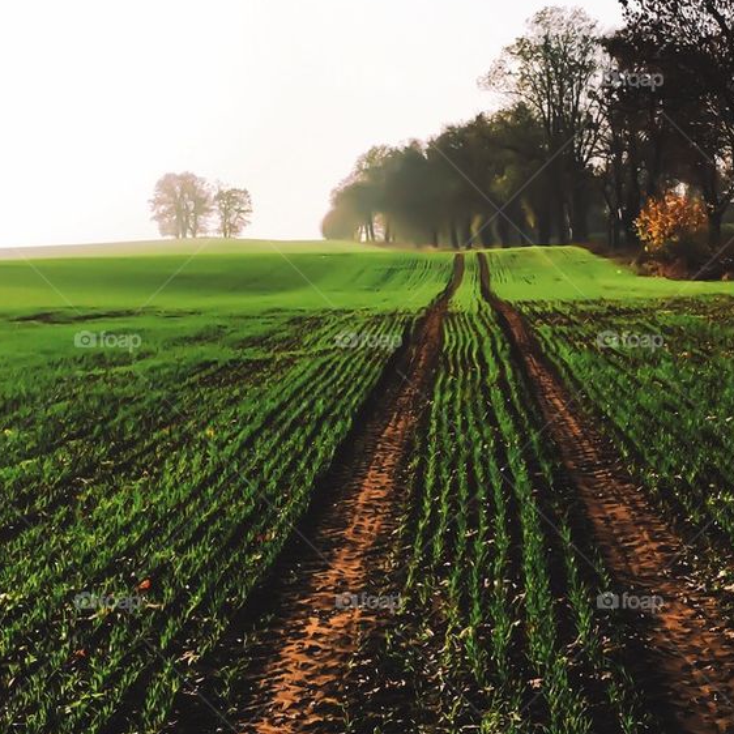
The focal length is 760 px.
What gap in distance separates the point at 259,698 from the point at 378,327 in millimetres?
24771

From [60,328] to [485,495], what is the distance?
26.2 meters

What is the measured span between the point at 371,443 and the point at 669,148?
187 feet

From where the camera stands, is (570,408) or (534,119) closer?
(570,408)

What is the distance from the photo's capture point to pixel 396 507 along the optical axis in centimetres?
1078

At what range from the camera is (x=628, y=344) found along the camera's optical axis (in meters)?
22.6

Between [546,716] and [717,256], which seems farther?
[717,256]

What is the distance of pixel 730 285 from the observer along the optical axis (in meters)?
36.5

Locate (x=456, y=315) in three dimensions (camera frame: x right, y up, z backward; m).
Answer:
(3.94, 2.33, -33.87)

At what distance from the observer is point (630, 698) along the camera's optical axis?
6.41 m

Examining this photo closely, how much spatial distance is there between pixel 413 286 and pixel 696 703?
153 feet

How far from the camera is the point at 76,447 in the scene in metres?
14.3

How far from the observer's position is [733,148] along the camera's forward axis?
42926 mm

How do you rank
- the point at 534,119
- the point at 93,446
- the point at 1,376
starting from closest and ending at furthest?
the point at 93,446, the point at 1,376, the point at 534,119

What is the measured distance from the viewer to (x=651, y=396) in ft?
52.5

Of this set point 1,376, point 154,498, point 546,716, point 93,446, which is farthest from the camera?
point 1,376

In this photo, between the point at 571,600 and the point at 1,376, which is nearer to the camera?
the point at 571,600

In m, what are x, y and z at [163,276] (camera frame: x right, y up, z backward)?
(-16.37, 7.36, -60.56)

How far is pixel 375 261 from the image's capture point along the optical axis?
232 feet

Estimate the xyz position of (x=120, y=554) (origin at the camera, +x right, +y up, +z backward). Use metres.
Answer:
(-3.03, -2.29, -9.46)

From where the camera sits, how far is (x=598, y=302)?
3520 centimetres

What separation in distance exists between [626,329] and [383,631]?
66.9ft

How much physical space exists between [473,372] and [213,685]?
14.2m
